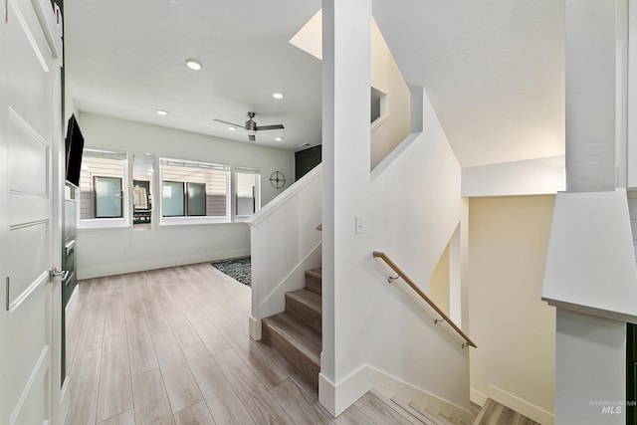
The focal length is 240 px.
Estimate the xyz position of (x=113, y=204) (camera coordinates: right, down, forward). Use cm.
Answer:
(-371, -14, 431)

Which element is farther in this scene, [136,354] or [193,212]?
[193,212]

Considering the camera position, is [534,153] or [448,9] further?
[534,153]

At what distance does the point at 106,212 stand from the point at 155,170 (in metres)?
1.08

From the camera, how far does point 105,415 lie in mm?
1449

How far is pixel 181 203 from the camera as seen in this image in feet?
16.7

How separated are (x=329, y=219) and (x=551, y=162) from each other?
7.96 ft

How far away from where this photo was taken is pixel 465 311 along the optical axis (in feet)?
9.71

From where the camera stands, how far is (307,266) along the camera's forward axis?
265 cm

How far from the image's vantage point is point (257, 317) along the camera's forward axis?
7.55 ft

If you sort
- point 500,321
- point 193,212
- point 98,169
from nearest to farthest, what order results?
1. point 500,321
2. point 98,169
3. point 193,212

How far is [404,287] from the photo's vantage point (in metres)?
1.96

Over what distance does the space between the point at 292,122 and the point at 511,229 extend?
388cm

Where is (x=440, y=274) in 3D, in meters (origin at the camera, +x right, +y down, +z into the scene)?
(1.88, 0.95, 3.67)

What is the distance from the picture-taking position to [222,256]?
5.41m

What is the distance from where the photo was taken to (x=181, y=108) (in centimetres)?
376

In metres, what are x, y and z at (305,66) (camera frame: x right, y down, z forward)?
(-0.15, -1.66, 2.70)

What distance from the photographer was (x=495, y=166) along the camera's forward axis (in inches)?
106

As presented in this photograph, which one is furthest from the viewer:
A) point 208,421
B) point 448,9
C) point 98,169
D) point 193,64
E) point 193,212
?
point 193,212

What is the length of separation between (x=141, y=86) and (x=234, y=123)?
1.45 m

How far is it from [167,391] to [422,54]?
10.5 ft

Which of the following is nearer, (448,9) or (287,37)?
(448,9)

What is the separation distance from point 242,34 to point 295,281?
7.99ft
